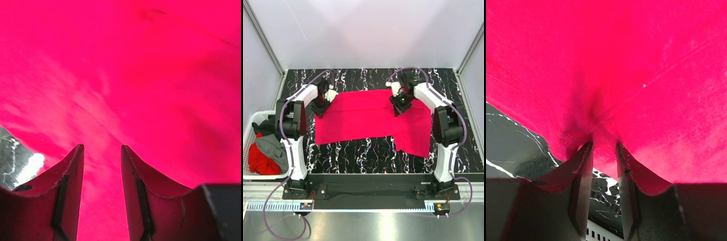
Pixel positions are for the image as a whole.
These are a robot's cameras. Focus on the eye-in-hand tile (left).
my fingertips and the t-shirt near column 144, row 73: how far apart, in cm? Distance is 7.2 centimeters.
